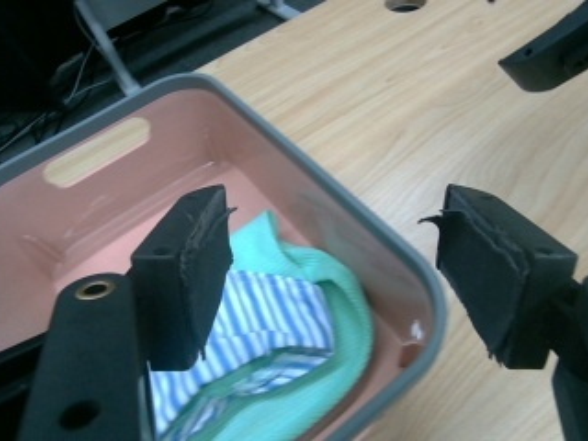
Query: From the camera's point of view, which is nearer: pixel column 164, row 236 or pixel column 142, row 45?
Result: pixel column 164, row 236
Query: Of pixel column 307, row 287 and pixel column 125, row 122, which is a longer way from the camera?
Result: pixel column 125, row 122
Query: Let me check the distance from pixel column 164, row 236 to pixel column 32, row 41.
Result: 2079 mm
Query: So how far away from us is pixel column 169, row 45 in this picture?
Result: 1859 mm
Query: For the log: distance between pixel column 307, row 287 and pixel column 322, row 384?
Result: 58 mm
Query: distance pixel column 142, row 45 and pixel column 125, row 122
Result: 1864 mm
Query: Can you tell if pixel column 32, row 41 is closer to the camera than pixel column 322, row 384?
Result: no
